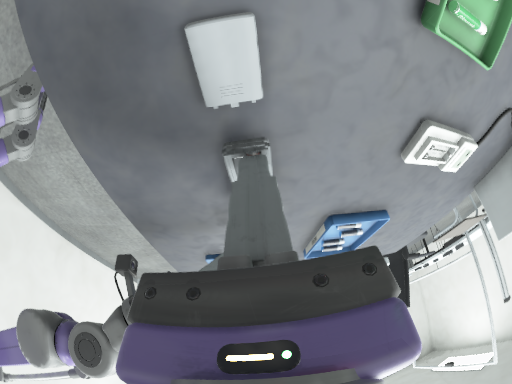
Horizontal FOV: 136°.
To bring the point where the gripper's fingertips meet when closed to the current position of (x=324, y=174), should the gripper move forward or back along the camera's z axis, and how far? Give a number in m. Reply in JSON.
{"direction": "forward", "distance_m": 0.047}

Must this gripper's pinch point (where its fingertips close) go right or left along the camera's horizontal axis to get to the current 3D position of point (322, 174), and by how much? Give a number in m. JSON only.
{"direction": "right", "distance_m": 0.070}

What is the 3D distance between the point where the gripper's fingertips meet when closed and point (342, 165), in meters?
0.096

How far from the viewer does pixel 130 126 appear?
0.140 m

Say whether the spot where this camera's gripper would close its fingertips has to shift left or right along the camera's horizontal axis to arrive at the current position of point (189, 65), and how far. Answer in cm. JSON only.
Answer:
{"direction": "left", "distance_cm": 3.9}

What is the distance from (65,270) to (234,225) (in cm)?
284.1

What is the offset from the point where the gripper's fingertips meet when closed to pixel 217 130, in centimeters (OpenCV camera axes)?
(-2.7, -2.5, -1.1)

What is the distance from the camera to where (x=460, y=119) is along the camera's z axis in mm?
151

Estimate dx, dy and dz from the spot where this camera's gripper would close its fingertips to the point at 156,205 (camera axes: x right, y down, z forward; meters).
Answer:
(-0.113, 0.037, 0.064)

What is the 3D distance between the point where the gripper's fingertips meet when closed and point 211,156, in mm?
39

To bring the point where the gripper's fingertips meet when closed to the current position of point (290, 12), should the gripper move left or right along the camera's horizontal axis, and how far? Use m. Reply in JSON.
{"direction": "right", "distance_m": 0.021}

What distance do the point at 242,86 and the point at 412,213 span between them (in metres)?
0.390

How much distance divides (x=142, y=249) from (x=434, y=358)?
230.64 inches

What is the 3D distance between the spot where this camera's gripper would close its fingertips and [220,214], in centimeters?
11.3

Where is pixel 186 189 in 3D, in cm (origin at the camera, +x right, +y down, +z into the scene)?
(-7.1, -0.3, 21.2)

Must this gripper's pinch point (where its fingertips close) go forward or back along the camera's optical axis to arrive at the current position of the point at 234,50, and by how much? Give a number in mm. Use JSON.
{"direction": "back", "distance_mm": 67}

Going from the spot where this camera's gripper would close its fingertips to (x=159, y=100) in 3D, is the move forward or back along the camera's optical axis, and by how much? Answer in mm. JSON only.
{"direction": "back", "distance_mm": 39}

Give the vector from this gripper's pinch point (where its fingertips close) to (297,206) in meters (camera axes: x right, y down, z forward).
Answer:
(0.053, 0.039, 0.095)

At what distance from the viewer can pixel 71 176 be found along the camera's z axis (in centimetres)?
112.5

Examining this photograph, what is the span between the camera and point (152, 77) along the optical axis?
0.113m
